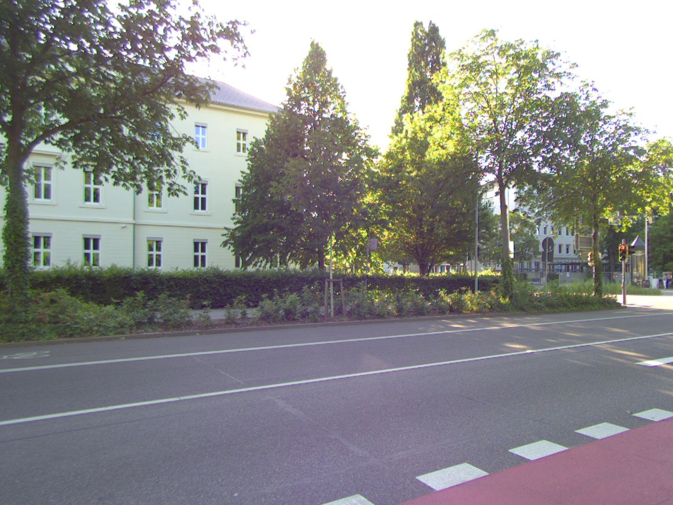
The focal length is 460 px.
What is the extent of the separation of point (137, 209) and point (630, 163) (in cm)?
2931

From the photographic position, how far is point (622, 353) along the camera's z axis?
8.11m

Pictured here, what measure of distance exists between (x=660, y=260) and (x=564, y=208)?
139 ft

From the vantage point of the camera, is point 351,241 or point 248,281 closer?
point 248,281

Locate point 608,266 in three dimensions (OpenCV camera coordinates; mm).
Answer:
(42006, 2081, 70646)

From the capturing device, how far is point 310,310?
14336mm

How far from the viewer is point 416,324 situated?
1332 centimetres

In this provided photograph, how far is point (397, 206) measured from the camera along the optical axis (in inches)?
945

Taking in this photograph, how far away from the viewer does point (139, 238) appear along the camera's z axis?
102ft

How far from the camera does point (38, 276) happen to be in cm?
1528

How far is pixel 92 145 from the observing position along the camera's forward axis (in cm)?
1213

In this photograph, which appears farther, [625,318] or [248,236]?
[248,236]

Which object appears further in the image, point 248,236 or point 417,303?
point 248,236

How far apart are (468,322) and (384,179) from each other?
41.6 ft

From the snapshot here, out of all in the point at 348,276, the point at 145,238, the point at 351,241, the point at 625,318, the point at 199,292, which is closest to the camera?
the point at 625,318

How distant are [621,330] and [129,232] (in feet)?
93.1

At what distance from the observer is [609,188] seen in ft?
63.9

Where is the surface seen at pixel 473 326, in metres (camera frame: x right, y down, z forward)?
(3.67, 1.91, 12.24)

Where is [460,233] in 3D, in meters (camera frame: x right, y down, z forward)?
(7.17, -1.05, 26.55)

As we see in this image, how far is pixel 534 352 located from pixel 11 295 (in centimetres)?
1138

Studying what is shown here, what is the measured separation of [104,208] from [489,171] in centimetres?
2394

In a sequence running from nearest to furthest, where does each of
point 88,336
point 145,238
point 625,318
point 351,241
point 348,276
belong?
point 88,336, point 625,318, point 348,276, point 351,241, point 145,238

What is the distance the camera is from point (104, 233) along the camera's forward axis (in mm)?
29738
